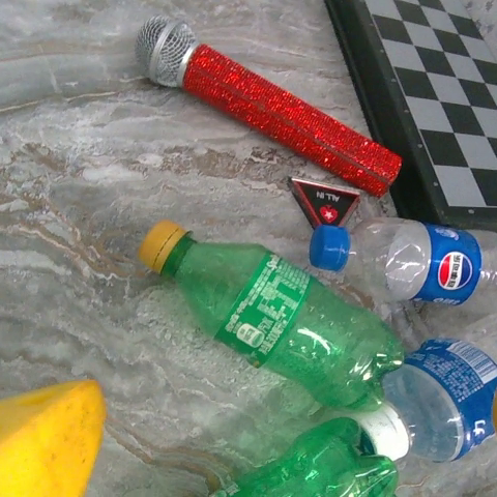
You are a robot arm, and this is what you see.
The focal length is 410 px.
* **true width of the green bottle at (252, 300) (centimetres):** 5.5
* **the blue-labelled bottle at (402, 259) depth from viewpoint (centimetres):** 26.4
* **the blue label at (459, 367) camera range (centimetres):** 23.2
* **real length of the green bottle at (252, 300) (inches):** 5.9
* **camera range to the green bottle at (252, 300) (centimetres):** 21.2
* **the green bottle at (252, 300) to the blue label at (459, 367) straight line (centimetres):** 12.5
